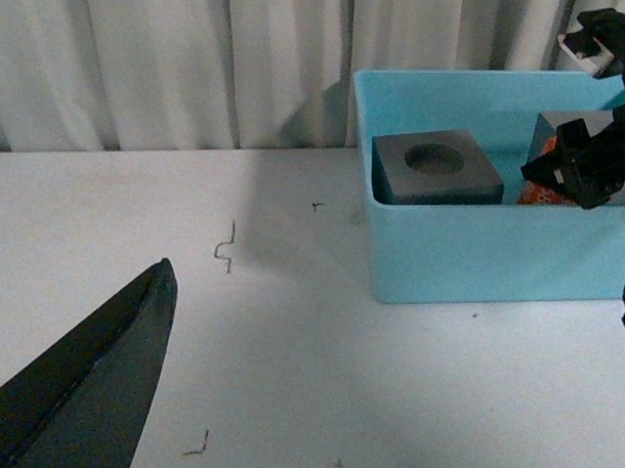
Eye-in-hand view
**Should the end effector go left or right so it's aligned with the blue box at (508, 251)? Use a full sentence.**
Compared with the jaws, the blue box at (508, 251) is off to the right.

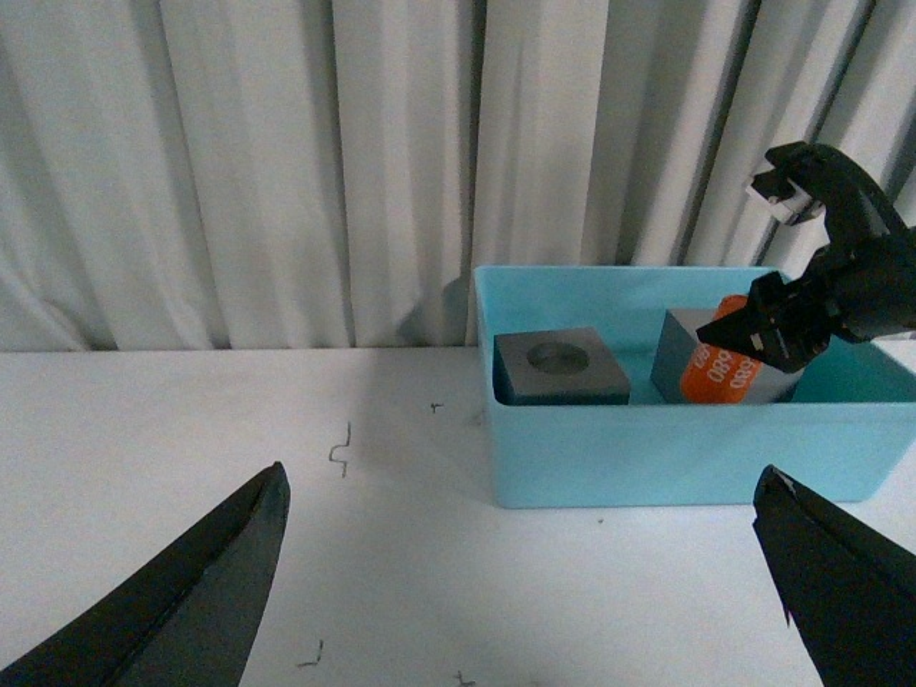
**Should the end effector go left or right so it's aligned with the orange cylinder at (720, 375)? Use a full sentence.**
Compared with the jaws, the orange cylinder at (720, 375) is off to the right.

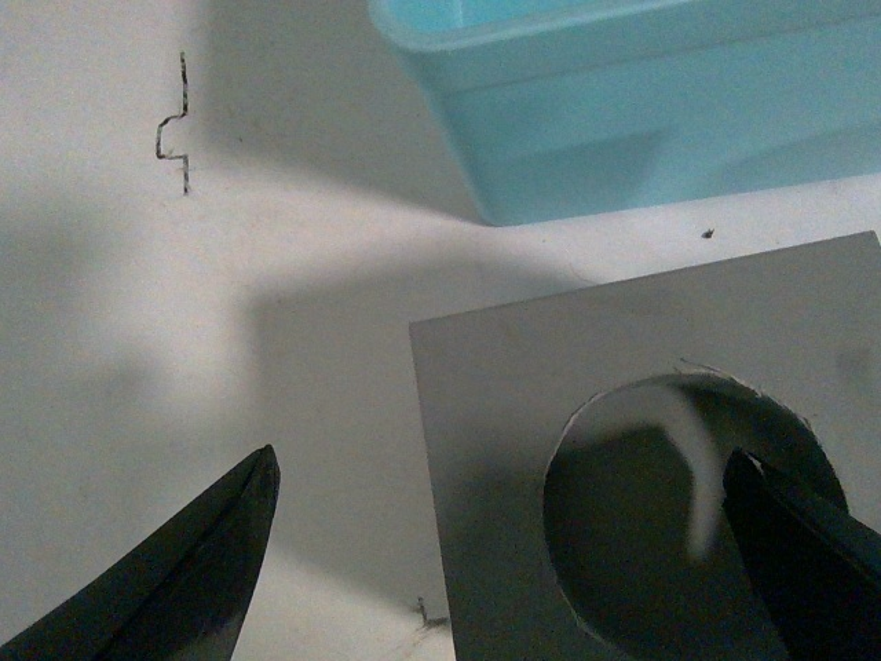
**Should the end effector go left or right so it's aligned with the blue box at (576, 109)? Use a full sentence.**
Compared with the jaws, the blue box at (576, 109) is off to the right.

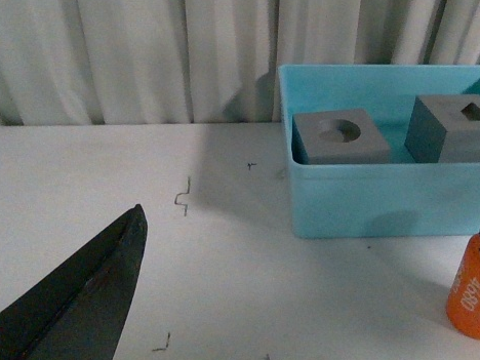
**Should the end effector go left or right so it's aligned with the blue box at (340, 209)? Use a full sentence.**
Compared with the jaws, the blue box at (340, 209) is off to the right.

